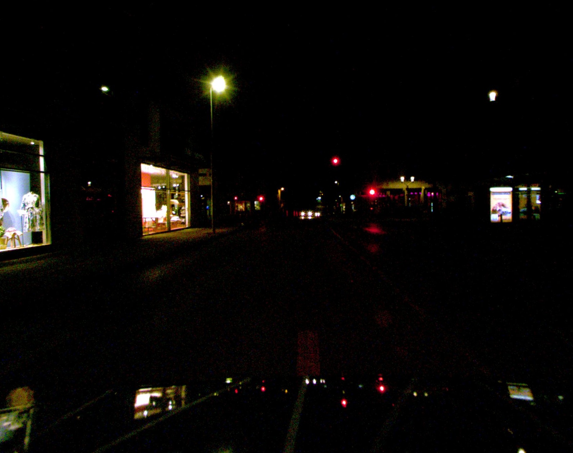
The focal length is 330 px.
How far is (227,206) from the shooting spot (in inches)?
2140

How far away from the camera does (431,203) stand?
33436mm

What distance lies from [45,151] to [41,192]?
4.23 feet

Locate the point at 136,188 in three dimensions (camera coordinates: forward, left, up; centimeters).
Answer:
(1548, 679, 181)

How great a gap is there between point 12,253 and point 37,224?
42.7 inches

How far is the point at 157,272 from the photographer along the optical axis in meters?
8.87

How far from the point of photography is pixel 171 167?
59.9 feet

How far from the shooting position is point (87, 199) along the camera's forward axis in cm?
1488

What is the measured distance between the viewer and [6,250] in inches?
401

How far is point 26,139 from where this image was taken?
990 centimetres

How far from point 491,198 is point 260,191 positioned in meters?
39.5

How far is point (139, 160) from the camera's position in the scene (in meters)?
15.6

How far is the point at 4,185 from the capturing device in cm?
1022

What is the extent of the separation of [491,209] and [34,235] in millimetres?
19851

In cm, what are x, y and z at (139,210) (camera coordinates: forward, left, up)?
(1583, 675, 79)

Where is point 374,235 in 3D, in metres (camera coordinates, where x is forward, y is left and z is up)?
(16.48, -4.59, -0.42)

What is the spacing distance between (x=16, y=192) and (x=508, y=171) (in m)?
40.7
